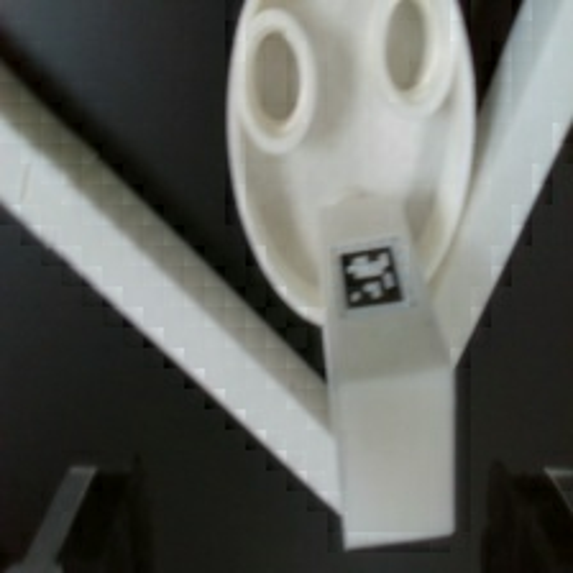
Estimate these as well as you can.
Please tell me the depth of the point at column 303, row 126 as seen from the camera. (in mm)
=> ~168 mm
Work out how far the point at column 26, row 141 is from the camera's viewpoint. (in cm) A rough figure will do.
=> ~17 cm
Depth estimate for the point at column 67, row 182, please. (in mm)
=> ~174 mm
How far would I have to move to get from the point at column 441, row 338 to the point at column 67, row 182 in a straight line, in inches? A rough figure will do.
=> ~6 in
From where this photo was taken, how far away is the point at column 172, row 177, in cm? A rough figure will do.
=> ~20 cm
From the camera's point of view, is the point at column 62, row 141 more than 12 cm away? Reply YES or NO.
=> YES
